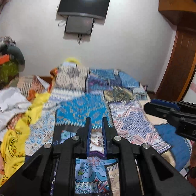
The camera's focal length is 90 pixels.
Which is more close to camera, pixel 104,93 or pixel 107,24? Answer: pixel 104,93
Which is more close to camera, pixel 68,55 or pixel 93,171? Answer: pixel 93,171
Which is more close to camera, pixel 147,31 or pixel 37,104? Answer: pixel 37,104
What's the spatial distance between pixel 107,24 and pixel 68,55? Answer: about 809 millimetres
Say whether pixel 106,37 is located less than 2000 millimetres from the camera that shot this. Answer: yes
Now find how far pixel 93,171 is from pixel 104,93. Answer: about 441 millimetres
